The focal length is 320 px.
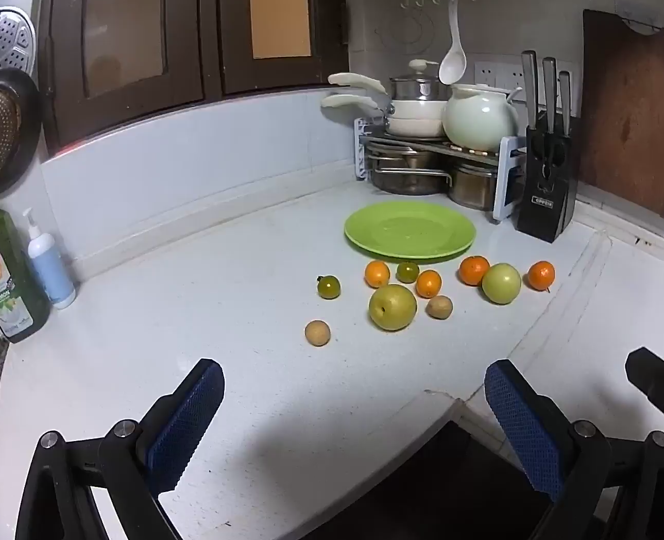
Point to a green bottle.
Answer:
(3, 273)

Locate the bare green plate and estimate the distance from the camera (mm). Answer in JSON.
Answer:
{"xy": [409, 231], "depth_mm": 528}

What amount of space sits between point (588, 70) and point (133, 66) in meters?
0.911

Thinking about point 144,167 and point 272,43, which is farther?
point 272,43

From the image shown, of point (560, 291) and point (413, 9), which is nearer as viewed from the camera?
point (560, 291)

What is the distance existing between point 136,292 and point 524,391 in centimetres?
51.6

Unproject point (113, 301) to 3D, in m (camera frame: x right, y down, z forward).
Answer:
(-0.354, 0.050, 0.421)

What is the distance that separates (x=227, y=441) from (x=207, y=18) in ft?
2.455

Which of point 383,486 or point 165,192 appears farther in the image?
point 165,192

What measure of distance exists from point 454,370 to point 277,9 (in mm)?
823

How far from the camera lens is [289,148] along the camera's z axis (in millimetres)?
680

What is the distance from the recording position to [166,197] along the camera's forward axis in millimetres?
558

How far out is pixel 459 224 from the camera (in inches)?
20.31

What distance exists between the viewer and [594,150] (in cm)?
43.7

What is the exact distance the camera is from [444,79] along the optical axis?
564 mm

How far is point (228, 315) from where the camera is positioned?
37.9 cm

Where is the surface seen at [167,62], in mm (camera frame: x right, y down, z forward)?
(-349, -426, 485)

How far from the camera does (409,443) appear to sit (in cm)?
21.9

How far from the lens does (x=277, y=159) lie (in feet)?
2.220
